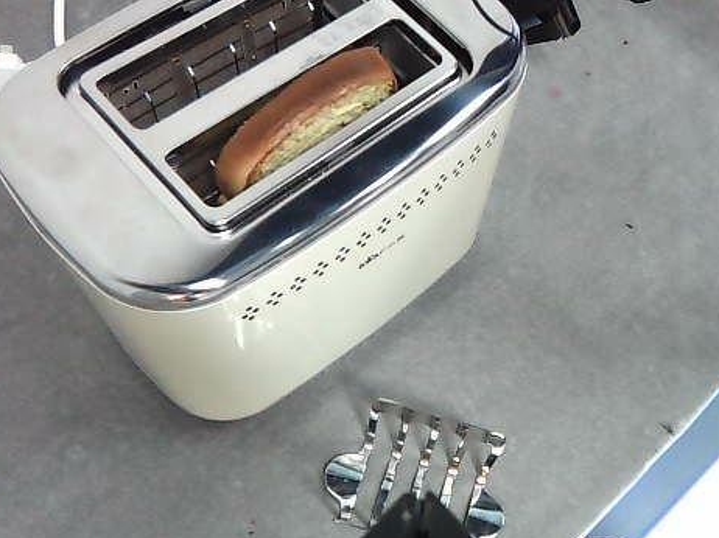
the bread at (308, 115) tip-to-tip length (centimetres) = 9.9
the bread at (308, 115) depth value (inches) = 12.2
